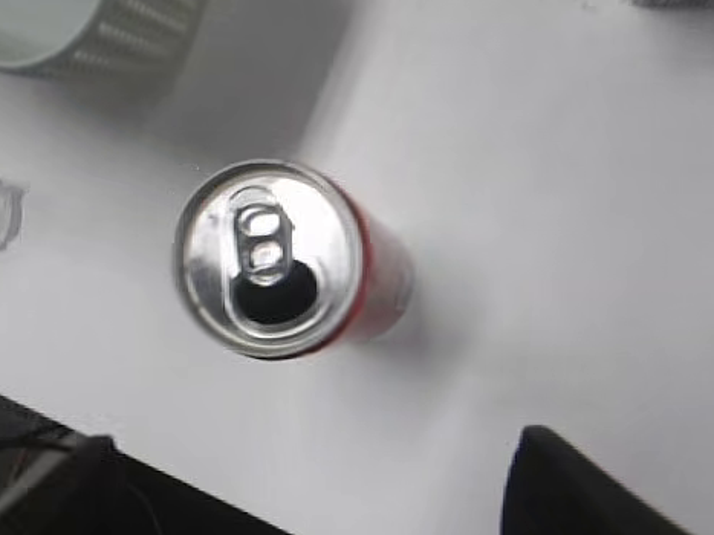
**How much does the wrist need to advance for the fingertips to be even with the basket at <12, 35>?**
0.293 m

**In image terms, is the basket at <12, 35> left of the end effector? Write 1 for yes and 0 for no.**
1

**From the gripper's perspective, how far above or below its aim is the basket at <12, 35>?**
Up: 0.055 m

